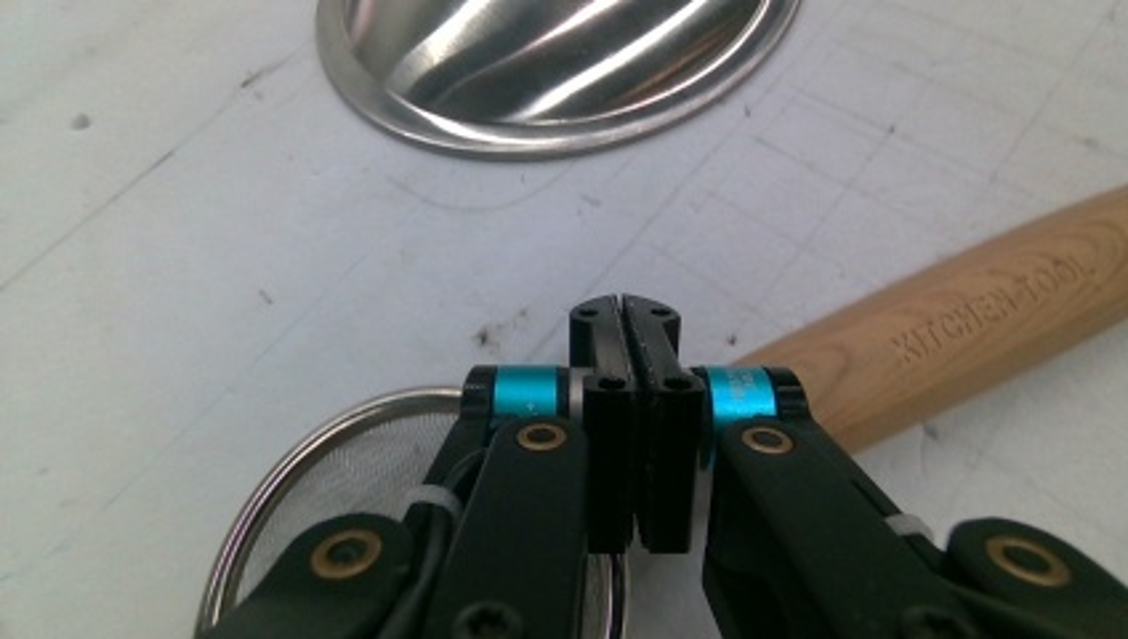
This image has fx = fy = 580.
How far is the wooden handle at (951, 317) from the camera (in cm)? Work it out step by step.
Physical span ≈ 2.4 cm
Opposite edges: (928, 269), (986, 389)
Span in pixels = √((986 - 928)² + (389 - 269)²) = 133 px
Depth = focal length × physical span / span in pixels = 580 × 2.4 / 133 = 10.5 cm
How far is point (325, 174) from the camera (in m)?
0.153
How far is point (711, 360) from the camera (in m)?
0.118
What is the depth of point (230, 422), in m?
0.125
